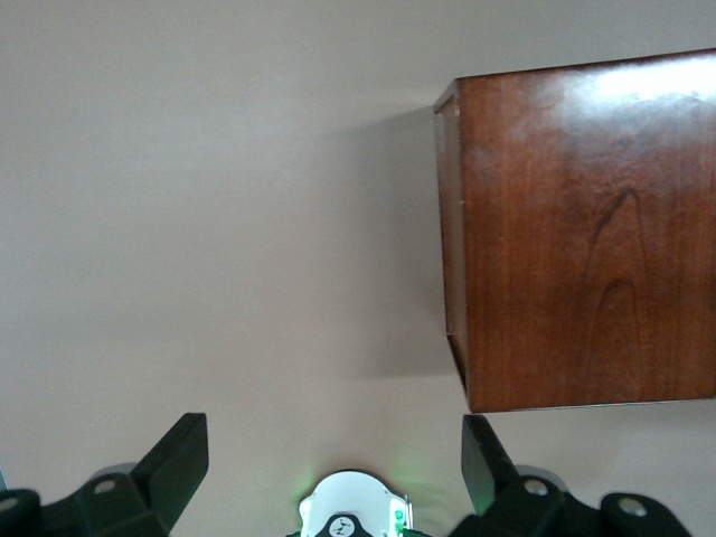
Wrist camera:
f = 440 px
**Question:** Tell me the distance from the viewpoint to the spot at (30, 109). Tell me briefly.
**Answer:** The depth is 62.8 cm.

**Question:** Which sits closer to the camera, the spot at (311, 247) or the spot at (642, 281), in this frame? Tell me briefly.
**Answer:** the spot at (642, 281)

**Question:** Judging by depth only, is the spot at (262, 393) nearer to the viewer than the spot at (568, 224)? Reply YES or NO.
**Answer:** NO

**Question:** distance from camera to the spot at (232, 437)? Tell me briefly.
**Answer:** Estimated at 74.9 cm.

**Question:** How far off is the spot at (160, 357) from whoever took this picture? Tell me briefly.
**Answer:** Maybe 71.9 cm.

